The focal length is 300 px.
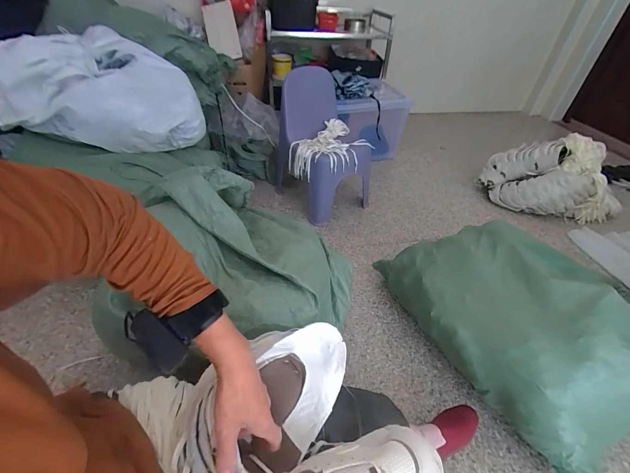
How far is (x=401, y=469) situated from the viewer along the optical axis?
383 millimetres

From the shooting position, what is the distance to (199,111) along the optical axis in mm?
1166

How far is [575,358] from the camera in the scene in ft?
2.159

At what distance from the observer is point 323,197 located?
1.448 m

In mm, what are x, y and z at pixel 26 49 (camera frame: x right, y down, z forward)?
(-897, -580, 939)

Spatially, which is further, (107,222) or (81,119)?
(81,119)

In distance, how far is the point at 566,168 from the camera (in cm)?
138.9

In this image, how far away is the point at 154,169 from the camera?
1.038 m

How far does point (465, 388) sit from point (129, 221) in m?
0.969

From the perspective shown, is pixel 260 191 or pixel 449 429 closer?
pixel 449 429

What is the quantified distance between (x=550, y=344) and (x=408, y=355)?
15.28 inches

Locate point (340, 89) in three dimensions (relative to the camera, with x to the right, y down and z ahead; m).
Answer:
(0.125, -0.726, 1.498)

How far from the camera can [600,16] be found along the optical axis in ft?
5.896

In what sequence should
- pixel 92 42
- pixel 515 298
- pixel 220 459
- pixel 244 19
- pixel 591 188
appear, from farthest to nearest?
1. pixel 244 19
2. pixel 591 188
3. pixel 92 42
4. pixel 515 298
5. pixel 220 459

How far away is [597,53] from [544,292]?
2.124 meters

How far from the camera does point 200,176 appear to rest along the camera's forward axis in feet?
2.121

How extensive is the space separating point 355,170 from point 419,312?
67.9 centimetres

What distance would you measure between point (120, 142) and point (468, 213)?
1499 millimetres

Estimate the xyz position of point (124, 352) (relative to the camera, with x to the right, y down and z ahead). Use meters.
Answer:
(-0.444, 0.271, 0.706)

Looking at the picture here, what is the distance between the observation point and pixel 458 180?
1.723m

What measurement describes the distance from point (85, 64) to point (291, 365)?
1.211 meters

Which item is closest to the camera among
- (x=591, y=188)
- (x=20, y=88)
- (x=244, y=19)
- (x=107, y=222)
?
(x=107, y=222)

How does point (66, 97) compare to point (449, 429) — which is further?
point (66, 97)
